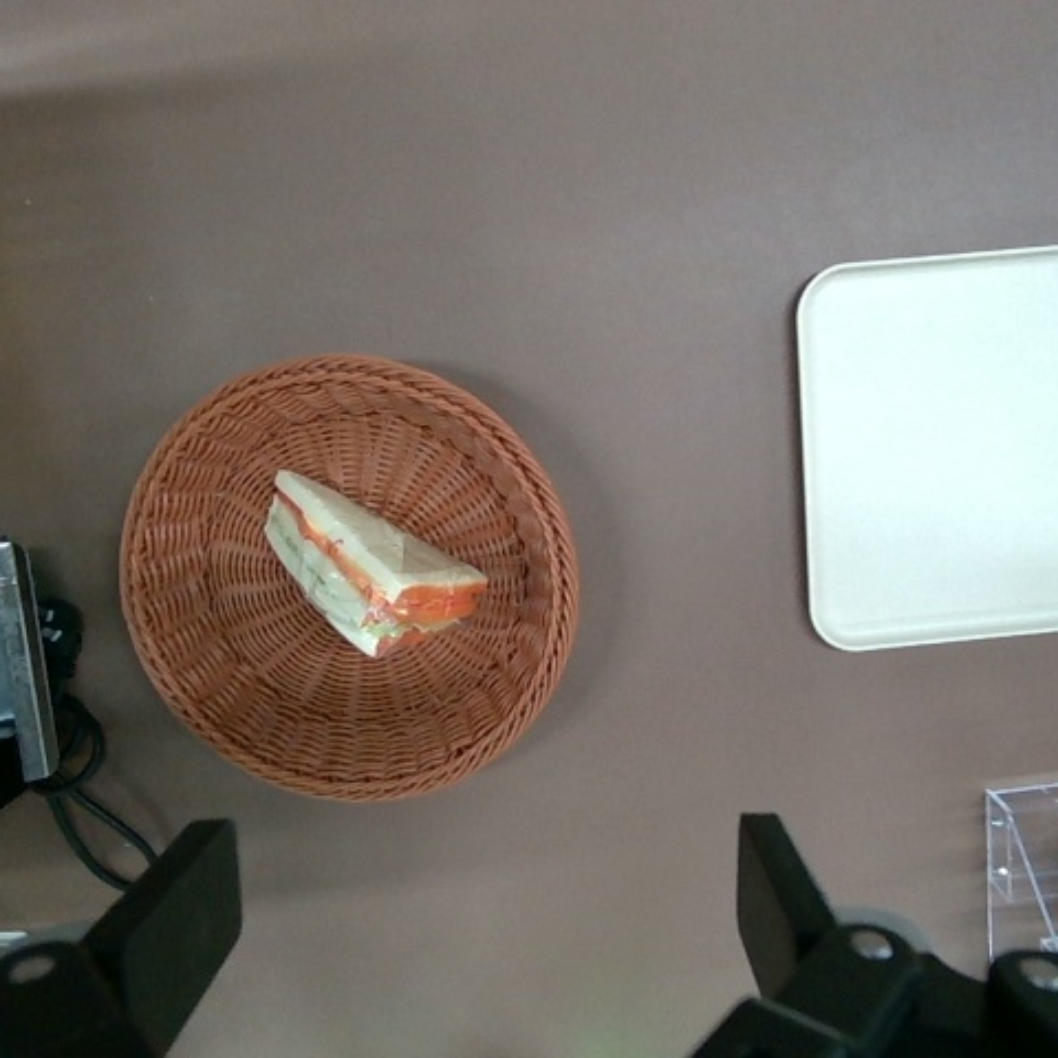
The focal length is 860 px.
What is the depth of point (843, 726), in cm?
63.2
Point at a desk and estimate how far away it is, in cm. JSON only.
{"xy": [662, 199], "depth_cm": 55.9}
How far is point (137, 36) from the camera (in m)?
0.536
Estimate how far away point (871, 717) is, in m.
0.631
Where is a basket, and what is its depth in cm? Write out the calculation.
Location: (221, 684)
Endpoints: (169, 434), (533, 720)
Size in pixels = √((533 − 169)² + (720 − 434)²) = 463 px
Physical size ≈ 29.2 cm
Distance from the camera = focal length × physical size ÷ size in pixels = 860 × 29.2 ÷ 463 = 54.2 cm
